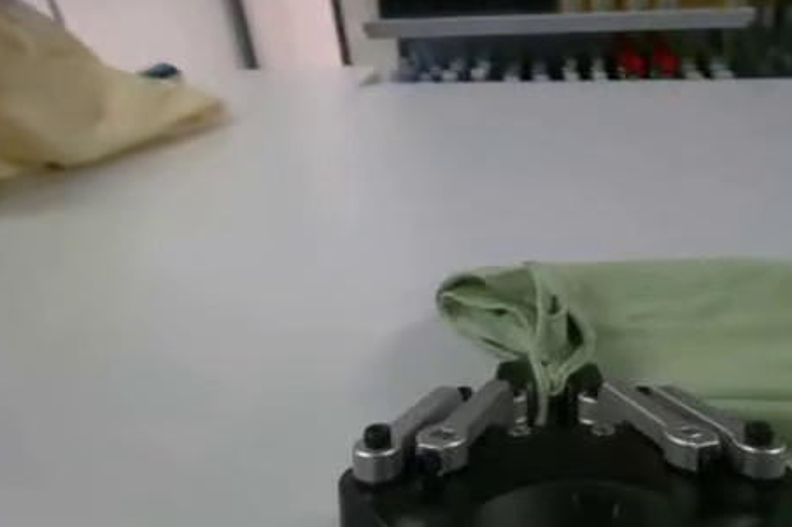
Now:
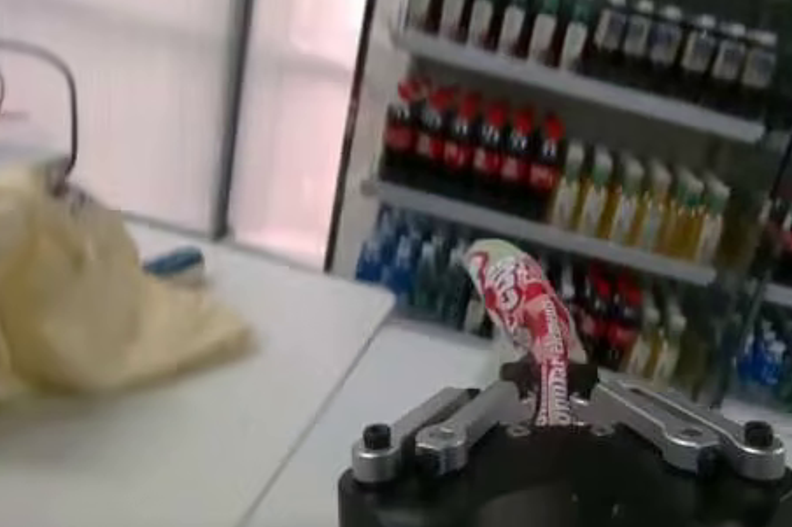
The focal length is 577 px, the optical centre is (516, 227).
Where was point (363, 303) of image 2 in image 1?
[345, 77]
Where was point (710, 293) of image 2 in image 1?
[753, 35]
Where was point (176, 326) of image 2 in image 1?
[140, 103]
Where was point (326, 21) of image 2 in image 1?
out of view
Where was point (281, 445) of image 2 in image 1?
[253, 167]
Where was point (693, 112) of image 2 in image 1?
out of view
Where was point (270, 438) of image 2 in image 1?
[243, 165]
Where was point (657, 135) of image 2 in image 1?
out of view
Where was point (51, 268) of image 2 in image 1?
out of view
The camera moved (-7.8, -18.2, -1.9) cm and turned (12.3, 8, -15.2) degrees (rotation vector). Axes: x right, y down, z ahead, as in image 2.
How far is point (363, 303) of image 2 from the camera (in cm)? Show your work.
Same point in image 1: (345, 77)
Lens distortion: small
Without the rotation = (345, 77) rotated by (-12.3, -8, 15.2) degrees = (293, 149)
Parallax in y = 149 − 303 = -154 px
Pixels from centre = 149 − 227 = -78 px
Depth = (focal length × move down − pixels from centre × move ahead) ÷ parallax = (577 × (-18.2) − (-78) × (-1.9)) ÷ (-154) = (-10501.4 − 148.2) ÷ (-154) = -10649.6 ÷ (-154) = 69.2 cm
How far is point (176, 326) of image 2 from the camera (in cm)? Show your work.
Same point in image 1: (140, 103)
Lens distortion: small
Without the rotation = (140, 103) rotated by (-12.3, -8, 15.2) degrees = (68, 111)
Parallax in y = 111 − 326 = -215 px
Pixels from centre = 111 − 227 = -116 px
Depth = (focal length × move down − pixels from centre × move ahead) ÷ parallax = (577 × (-18.2) − (-116) × (-1.9)) ÷ (-215) = (-10501.4 − 220.4) ÷ (-215) = -10721.8 ÷ (-215) = 49.9 cm
